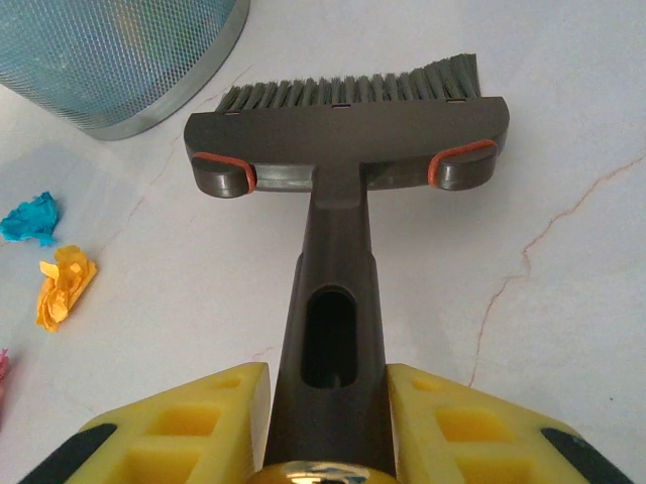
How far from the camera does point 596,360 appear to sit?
0.485 feet

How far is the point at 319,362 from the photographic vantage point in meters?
0.093

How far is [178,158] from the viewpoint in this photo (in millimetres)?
301

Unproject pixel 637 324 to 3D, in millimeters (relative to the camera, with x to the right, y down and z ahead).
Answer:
(118, 31, 147)

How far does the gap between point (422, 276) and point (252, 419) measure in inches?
5.12

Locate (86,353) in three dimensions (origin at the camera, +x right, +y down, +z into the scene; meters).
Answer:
(-0.156, 0.074, 0.261)

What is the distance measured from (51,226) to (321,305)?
322 millimetres

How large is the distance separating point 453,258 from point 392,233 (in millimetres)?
34

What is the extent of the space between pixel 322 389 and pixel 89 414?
0.739 ft

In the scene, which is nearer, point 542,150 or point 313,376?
point 313,376

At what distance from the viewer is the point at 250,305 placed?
0.727ft

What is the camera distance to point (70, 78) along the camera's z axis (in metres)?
0.276

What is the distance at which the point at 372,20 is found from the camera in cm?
27.0

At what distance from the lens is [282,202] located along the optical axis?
241 mm

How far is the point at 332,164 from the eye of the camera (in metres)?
0.152

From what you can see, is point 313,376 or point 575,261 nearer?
point 313,376

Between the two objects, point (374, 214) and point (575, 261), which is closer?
point (575, 261)
